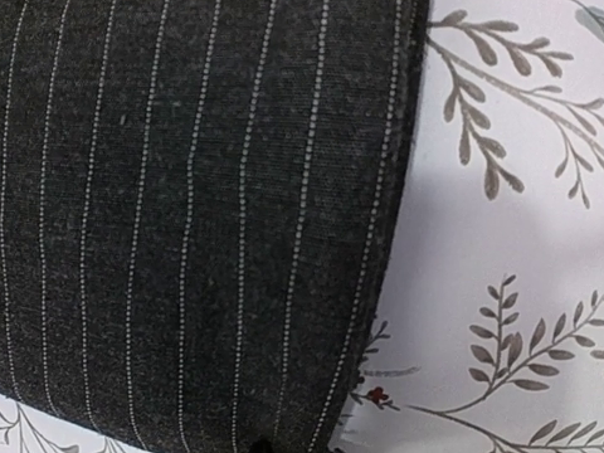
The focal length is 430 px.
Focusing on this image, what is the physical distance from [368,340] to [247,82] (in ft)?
0.194

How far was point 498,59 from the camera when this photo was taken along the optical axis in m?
0.078

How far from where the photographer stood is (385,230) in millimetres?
84

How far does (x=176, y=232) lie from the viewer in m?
0.090

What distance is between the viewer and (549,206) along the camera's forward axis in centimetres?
7.7

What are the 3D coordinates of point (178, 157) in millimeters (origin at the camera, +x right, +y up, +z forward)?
(-26, 15, 88)

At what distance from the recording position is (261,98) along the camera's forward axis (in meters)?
0.083

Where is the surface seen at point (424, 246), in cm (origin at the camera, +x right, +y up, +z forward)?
(2.5, -0.4, 8.5)

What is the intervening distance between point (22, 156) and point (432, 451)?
12.6cm

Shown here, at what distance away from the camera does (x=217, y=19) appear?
0.082m

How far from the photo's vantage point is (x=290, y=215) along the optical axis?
0.278 feet

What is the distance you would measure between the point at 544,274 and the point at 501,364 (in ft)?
0.068

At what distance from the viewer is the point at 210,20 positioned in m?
0.082

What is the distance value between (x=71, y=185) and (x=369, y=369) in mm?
82

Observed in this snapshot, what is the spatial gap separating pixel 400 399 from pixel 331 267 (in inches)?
1.33

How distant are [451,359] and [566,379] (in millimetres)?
28

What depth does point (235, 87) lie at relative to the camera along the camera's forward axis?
0.273 feet

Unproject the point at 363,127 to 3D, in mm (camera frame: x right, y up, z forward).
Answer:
(12, 19, 81)
